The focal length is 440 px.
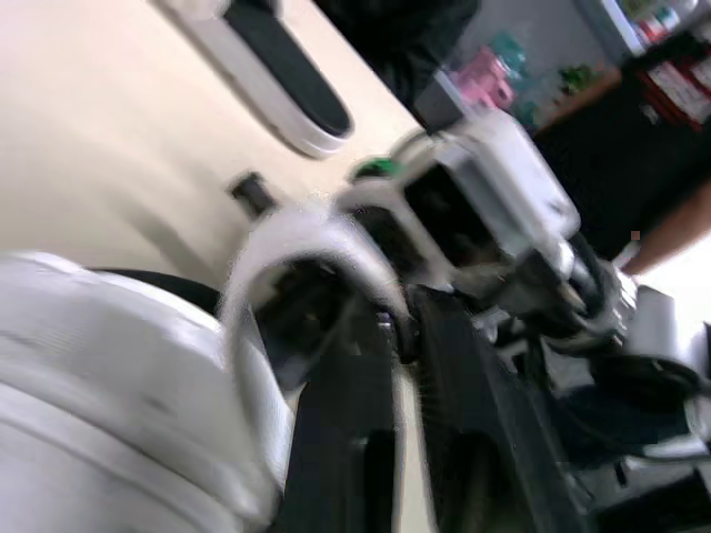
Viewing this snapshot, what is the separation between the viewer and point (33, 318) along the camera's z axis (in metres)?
0.100

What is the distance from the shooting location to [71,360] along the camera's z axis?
3.82 inches

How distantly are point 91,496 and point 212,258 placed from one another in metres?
0.127

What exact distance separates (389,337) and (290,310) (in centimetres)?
7.8

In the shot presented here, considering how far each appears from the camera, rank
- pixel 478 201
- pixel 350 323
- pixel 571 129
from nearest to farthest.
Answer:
pixel 350 323 → pixel 478 201 → pixel 571 129

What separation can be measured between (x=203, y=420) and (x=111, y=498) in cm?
2.2

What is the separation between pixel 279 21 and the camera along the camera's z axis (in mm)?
358

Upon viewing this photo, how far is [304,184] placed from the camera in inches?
12.02

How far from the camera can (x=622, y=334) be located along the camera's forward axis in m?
0.274

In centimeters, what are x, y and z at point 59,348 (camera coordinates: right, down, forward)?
(-6.7, 1.8, 9.8)

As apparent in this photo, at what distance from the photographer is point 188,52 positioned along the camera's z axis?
0.918 ft

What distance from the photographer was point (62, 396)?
0.093 meters

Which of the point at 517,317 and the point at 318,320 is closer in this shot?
the point at 318,320

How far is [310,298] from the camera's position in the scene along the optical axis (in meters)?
0.155

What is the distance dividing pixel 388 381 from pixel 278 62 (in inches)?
11.78

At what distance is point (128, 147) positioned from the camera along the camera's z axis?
0.651 ft

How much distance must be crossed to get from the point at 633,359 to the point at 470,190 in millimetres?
219

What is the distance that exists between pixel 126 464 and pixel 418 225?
120 mm

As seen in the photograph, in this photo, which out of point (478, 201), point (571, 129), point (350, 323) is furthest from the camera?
point (571, 129)

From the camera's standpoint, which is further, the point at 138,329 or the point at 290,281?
the point at 290,281

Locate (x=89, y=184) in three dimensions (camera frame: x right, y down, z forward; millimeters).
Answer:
(-106, -33, 173)

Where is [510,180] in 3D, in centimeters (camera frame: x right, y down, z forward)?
(4.7, -2.6, 13.2)
